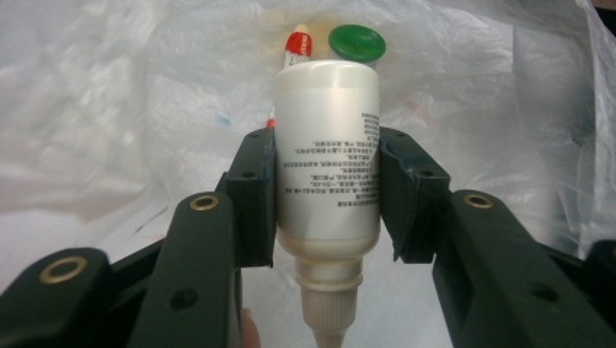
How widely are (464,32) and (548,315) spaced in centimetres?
35.1

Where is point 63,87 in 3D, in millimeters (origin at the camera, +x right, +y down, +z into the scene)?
(-177, -63, 225)

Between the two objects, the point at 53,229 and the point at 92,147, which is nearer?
the point at 53,229

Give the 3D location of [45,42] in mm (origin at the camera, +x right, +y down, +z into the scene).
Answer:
(-210, -105, 250)

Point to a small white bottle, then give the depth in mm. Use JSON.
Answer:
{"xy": [329, 158], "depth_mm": 77}

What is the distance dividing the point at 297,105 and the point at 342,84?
0.012 m

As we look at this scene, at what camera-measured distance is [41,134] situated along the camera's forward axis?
20.2 cm

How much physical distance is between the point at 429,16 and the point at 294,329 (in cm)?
33.7

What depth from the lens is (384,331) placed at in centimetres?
16.0

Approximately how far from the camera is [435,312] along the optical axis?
0.168 meters

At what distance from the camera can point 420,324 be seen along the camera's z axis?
16.3 cm

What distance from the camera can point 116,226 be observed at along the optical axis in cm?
17.6

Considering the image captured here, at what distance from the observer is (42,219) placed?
17.2 cm

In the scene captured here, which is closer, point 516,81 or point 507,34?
point 516,81

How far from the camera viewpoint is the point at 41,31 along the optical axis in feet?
0.844

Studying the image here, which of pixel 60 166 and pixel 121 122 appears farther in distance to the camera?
pixel 121 122

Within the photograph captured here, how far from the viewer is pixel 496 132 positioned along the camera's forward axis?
248mm

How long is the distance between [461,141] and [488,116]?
42 mm
